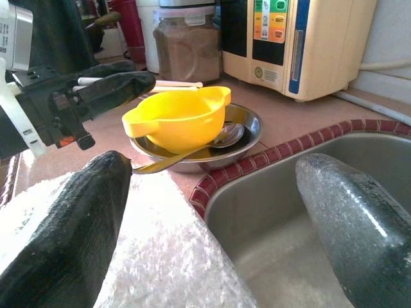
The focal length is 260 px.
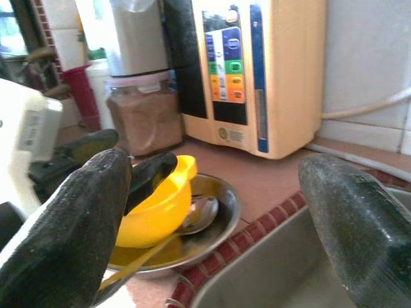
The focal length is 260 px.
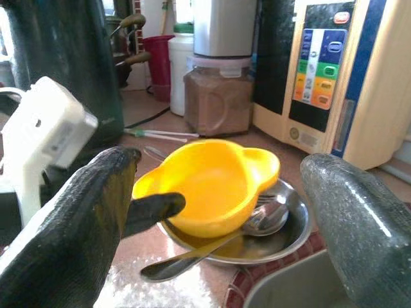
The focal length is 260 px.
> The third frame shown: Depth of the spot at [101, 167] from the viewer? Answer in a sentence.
It's roughly 7.7 centimetres from the lens.
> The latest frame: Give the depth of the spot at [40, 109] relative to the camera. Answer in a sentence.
It's roughly 15.1 centimetres from the lens.
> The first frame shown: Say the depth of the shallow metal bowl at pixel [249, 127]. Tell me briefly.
Around 33.5 centimetres.
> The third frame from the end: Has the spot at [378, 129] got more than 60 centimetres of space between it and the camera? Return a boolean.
False
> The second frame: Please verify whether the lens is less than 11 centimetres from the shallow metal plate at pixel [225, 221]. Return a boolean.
False
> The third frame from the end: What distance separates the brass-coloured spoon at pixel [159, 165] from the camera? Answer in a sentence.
The depth is 24.7 centimetres.
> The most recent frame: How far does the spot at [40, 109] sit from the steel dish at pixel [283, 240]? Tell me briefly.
Roughly 22.4 centimetres.
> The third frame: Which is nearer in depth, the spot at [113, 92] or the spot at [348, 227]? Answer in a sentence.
It looks like the spot at [348, 227] is nearer.
